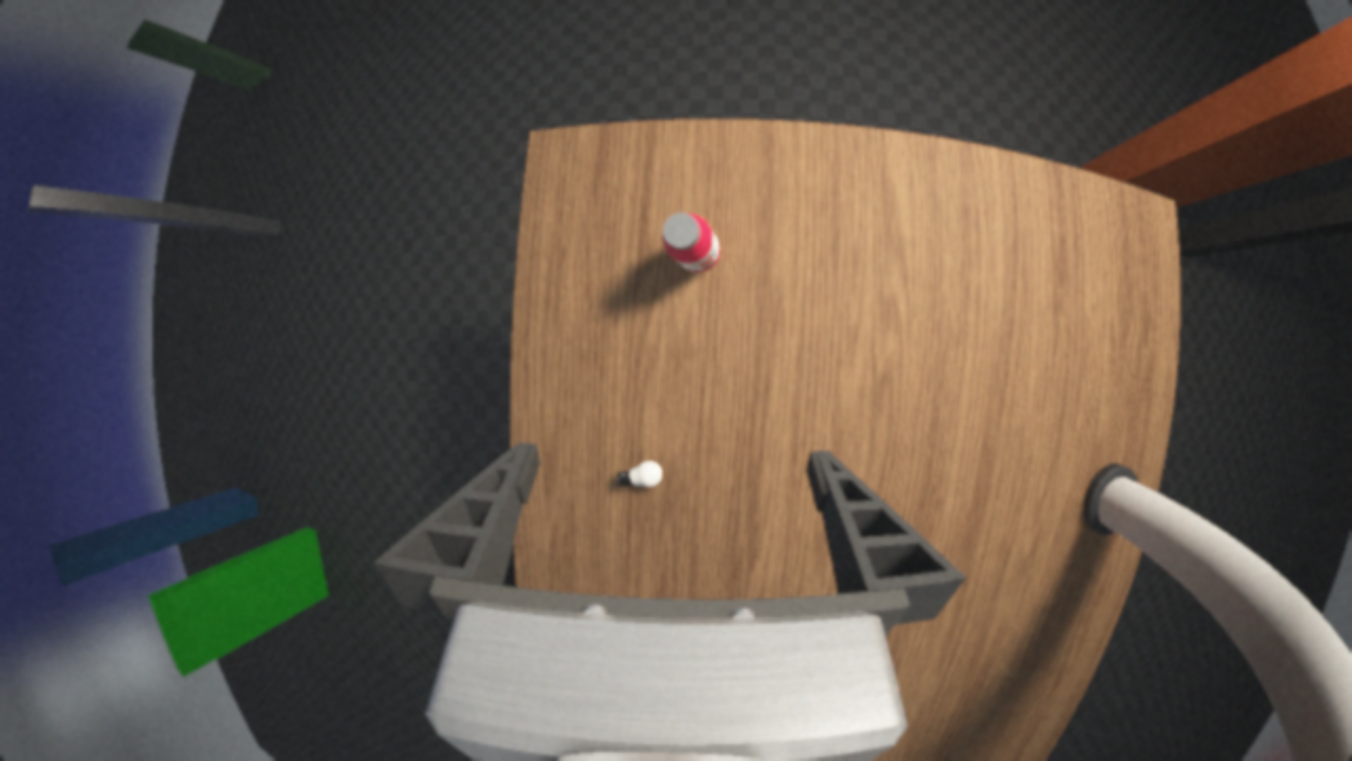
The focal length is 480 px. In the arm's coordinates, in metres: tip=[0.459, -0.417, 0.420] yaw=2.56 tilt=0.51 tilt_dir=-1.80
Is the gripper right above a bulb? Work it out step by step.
Bulb: at (641, 474)
Spot straight below the gripper: (737, 377)
Offset right in the image ≈ -0.094 m
Offset up in the image ≈ -0.104 m
Image right, in the arm's axes = (cos(yaw), sin(yaw)) = (cos(2.56), sin(2.56)) = (-0.836, 0.549)
Image up, in the arm's axes = (-sin(yaw), cos(yaw)) = (-0.549, -0.836)
Move = offset right · image right + offset up · image up = -0.094 · (-0.836, 0.549) + (-0.104) · (-0.549, -0.836) = (0.136, 0.035) m
Target = tip + move = (0.459, -0.417) + (0.136, 0.035) = (0.595, -0.382) m
Length of the move = √(0.136² + 0.035²) = 0.140 m
Lined up (within 0.02 m)? 0.140 ≥ 0.02, so no
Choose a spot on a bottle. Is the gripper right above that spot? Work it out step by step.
Bottle: at (691, 242)
Spot straight below the gripper: (737, 377)
Offset right in the image ≈ -0.035 m
Offset up in the image ≈ 0.121 m
Image right, in the arm's axes = (cos(yaw), sin(yaw)) = (cos(2.56), sin(2.56)) = (-0.836, 0.549)
Image up, in the arm's axes = (-sin(yaw), cos(yaw)) = (-0.549, -0.836)
Move = offset right · image right + offset up · image up = -0.035 · (-0.836, 0.549) + 0.121 · (-0.549, -0.836) = (-0.037, -0.120) m
Target = tip + move = (0.459, -0.417) + (-0.037, -0.120) = (0.422, -0.537) m
Length of the move = √((-0.037)² + (-0.120)²) = 0.126 m
Lined up (within 0.02 m)? 0.126 ≥ 0.02, so no
